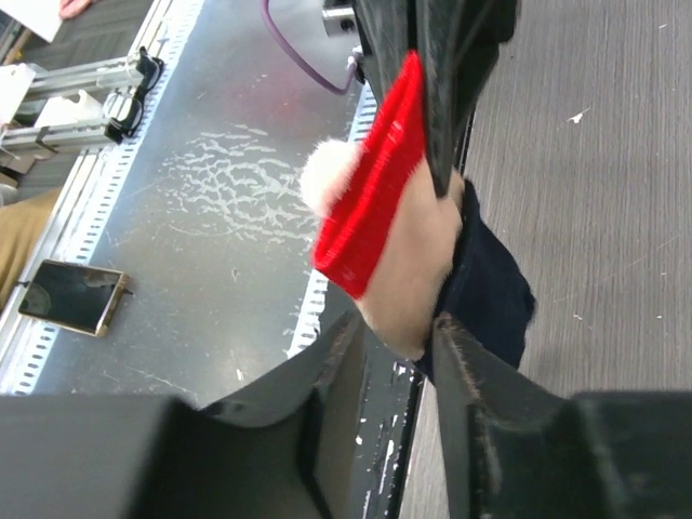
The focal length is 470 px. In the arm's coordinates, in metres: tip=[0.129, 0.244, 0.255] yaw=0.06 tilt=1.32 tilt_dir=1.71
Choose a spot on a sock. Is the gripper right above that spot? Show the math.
Sock: pixel (382, 254)
Going straight down, the gripper lands at: (394, 322)
Gap right in the image ~ 0.007 m (measured parallel to the ground, though from here the point appears left of the landing spot)
Gap up in the image ~ 0.008 m
Image right, in the arm's axes = (cos(yaw), sin(yaw)) = (cos(0.06), sin(0.06)) = (0.998, 0.060)
Image up, in the arm's axes = (-sin(yaw), cos(yaw)) = (-0.060, 0.998)
Move = gap right * image right + gap up * image up = 0.007 * (0.998, 0.060) + 0.008 * (-0.060, 0.998) = (0.007, 0.008) m
New position = tip + move = (0.129, 0.244) + (0.007, 0.008) = (0.136, 0.252) m
Length of the move = sqrt(0.007**2 + 0.008**2) = 0.011 m
Lined up (within 0.02 m)? 0.011 < 0.02, so yes
